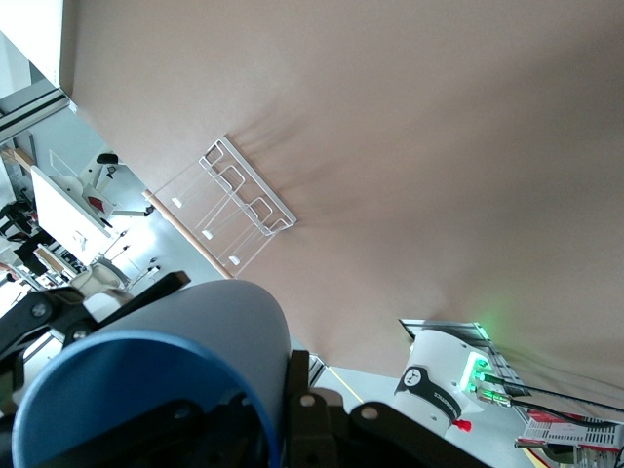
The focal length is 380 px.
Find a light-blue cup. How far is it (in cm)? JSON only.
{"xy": [213, 340], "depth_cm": 10.9}
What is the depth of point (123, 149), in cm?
104.6
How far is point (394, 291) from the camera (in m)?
0.772
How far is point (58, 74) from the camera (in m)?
0.945
